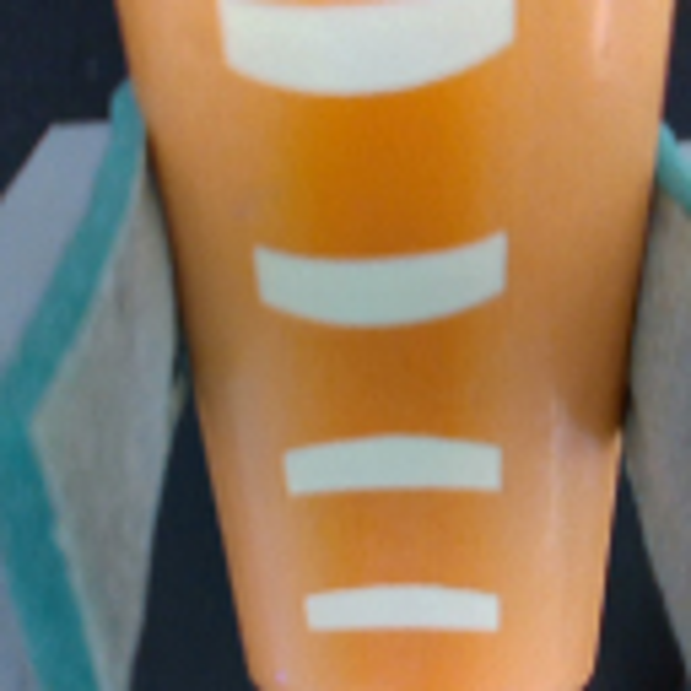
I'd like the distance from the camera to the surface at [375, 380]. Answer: Looks like 0.081 meters.
